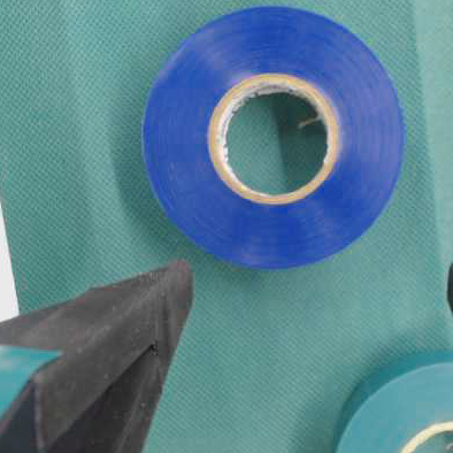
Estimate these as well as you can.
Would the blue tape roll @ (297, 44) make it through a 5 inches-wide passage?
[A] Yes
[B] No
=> A
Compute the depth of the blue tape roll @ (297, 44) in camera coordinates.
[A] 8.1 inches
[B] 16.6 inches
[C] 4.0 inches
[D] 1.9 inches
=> A
